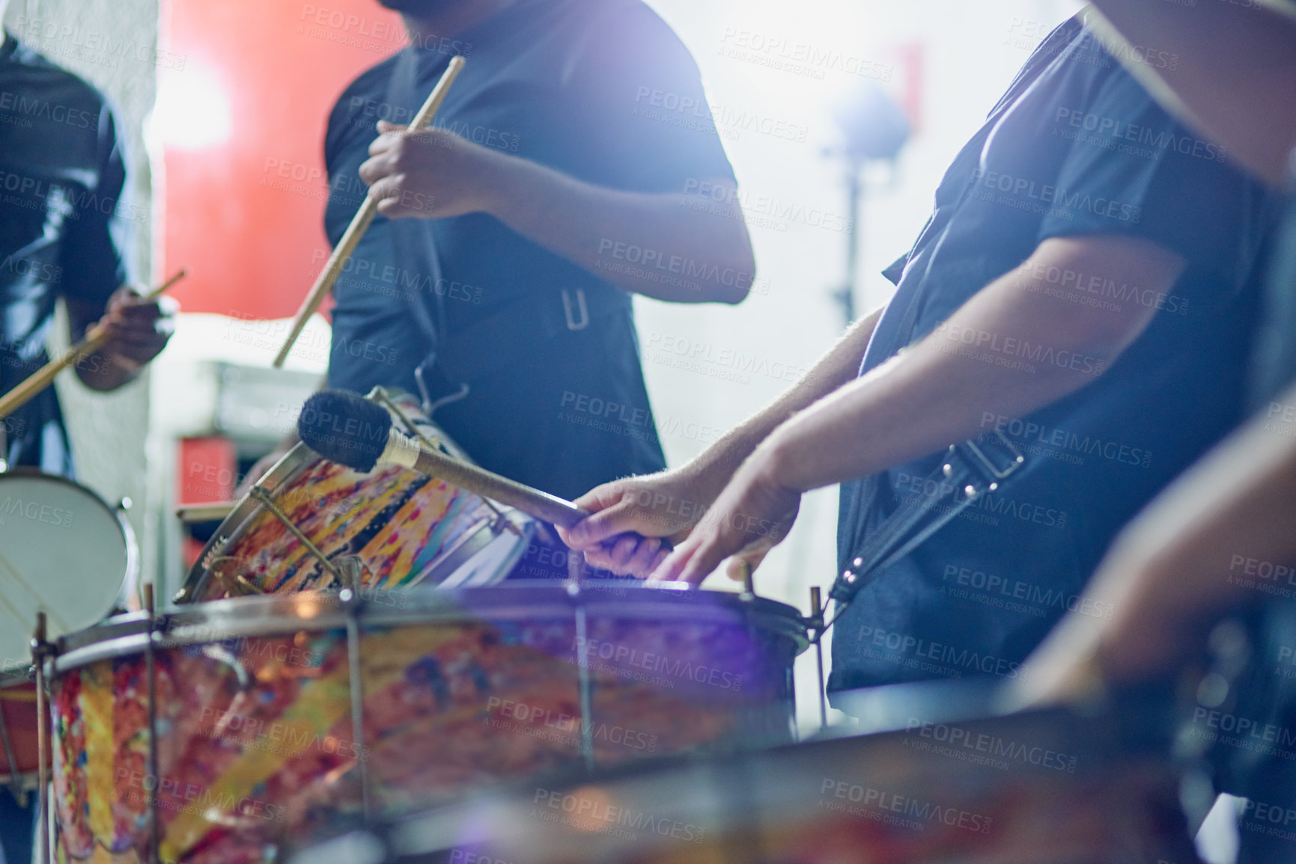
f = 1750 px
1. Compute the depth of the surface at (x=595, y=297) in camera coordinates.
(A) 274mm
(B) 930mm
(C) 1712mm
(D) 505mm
C
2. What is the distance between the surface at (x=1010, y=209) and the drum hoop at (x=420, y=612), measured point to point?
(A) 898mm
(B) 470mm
B
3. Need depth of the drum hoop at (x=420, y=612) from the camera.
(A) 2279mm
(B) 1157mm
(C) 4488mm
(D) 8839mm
B
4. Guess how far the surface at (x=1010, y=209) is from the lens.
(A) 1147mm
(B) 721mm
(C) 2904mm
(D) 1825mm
A
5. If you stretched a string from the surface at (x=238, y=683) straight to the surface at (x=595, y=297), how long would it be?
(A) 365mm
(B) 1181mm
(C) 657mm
C
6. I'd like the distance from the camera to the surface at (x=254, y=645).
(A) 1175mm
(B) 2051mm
A
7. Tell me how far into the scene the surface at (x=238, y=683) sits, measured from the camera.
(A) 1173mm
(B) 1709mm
A
